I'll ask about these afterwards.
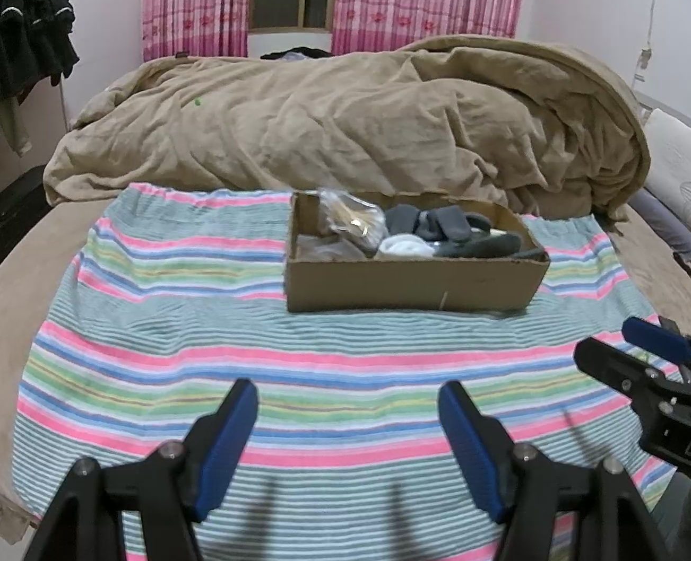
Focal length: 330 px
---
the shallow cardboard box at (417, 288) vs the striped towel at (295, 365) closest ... The striped towel
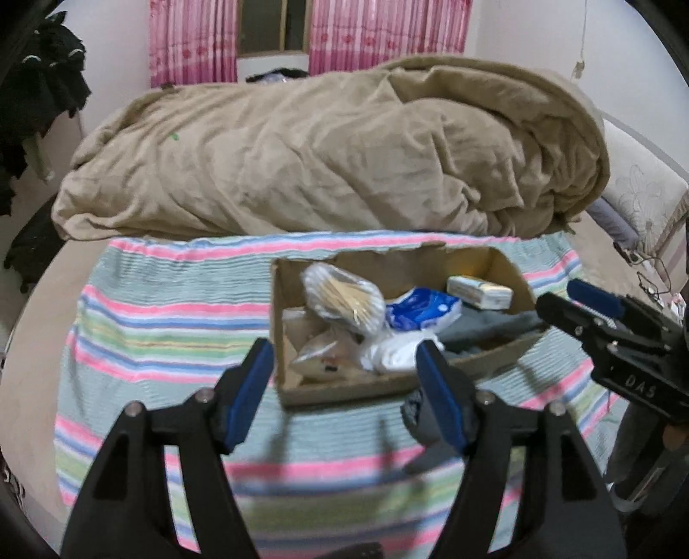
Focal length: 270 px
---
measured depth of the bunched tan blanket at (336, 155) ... 34 centimeters
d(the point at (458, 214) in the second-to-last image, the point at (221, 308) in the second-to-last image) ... 24 centimeters
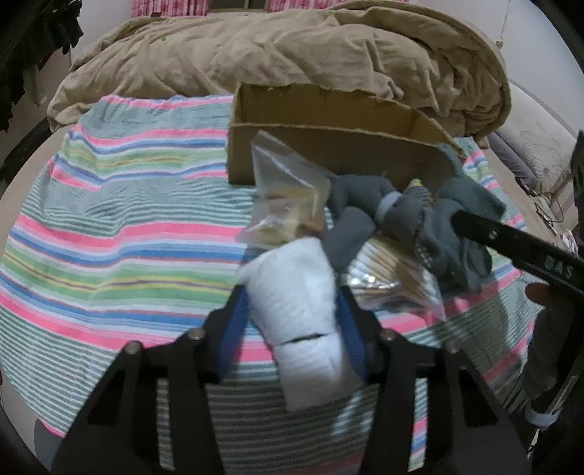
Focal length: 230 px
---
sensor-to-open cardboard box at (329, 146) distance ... 16 centimeters
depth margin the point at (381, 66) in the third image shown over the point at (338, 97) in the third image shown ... 7 centimeters
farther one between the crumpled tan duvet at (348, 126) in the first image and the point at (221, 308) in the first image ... The crumpled tan duvet at (348, 126) in the first image
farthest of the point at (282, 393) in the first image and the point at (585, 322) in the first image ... The point at (585, 322) in the first image
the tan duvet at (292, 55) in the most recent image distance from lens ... 30 centimeters
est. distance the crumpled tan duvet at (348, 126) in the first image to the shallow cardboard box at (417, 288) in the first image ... 30 centimeters
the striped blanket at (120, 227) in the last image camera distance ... 14 centimeters
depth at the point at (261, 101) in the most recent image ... 23 centimeters
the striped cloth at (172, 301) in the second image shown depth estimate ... 26 centimeters
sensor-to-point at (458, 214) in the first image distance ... 30 centimeters
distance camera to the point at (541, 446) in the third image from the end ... 20 centimeters
